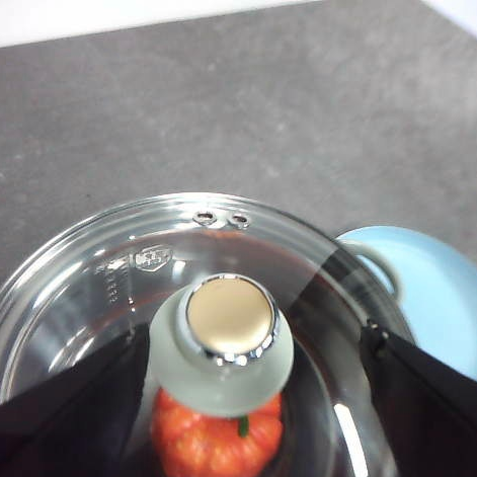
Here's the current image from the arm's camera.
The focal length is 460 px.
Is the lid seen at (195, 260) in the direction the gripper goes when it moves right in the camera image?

no

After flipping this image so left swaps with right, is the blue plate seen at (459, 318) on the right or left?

left

